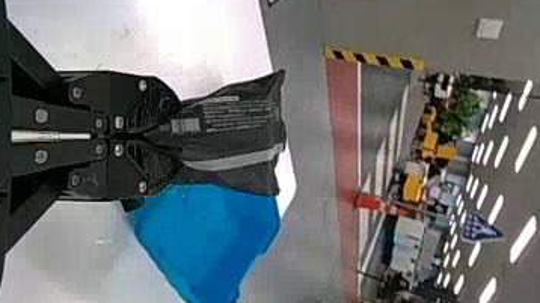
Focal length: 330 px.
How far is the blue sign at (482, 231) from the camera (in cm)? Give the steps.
Actual span ≈ 31.5 cm
Opposite edges: (482, 217), (482, 241)
Apparent span = 241 - 217 = 24 px
Depth = focal length * actual span / apparent span = 330 * 31.5 / 24 = 433.1 cm
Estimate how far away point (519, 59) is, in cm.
207.6
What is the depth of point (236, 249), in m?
0.62
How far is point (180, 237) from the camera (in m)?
0.54
